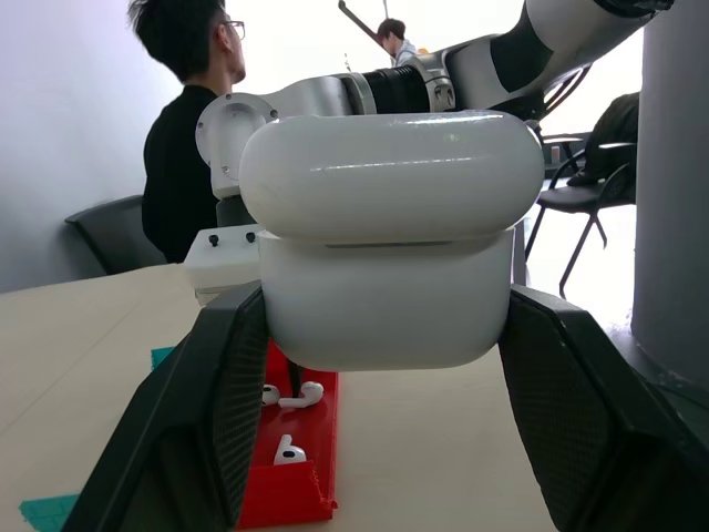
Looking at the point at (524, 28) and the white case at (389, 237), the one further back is the point at (524, 28).
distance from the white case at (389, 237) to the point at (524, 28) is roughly 27.4 centimeters
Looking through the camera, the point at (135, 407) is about 6.2 centimeters away.
